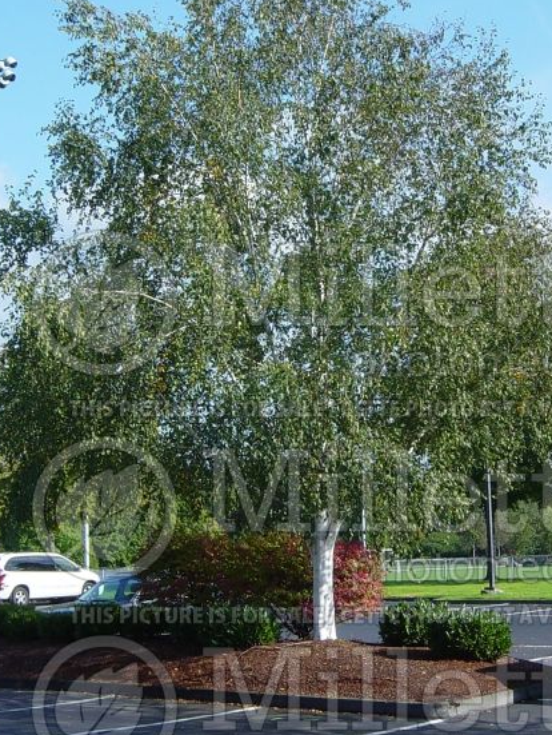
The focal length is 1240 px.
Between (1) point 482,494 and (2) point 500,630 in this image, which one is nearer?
(2) point 500,630

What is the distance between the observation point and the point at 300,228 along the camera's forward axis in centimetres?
1562

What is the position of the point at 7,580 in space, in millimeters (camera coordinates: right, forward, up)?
(-7659, 35801, -6079)

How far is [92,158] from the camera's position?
16245 mm

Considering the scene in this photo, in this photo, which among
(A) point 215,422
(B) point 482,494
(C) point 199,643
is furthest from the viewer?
(B) point 482,494

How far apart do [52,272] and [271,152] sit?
328cm

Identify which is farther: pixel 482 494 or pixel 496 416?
pixel 482 494

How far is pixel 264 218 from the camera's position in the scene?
51.8ft

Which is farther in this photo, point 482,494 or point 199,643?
point 482,494

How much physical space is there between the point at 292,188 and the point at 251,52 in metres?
2.15

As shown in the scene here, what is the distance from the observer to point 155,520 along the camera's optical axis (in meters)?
18.3

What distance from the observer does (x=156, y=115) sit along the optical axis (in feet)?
51.3

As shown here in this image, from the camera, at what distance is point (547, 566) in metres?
58.7

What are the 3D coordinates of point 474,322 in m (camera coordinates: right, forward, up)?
(2.39, 14.99, 0.55)

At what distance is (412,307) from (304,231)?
178cm

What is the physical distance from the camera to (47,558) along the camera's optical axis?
37.8m

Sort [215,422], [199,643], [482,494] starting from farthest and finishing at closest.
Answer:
[482,494]
[199,643]
[215,422]

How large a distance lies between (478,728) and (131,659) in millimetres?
6227

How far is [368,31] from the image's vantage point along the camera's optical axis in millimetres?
16219

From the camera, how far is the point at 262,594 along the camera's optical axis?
1778 centimetres

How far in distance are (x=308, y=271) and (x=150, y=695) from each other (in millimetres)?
5596

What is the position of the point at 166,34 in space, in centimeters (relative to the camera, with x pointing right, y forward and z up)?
(-143, 1609, 433)

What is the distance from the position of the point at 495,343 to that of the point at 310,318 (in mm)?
2350
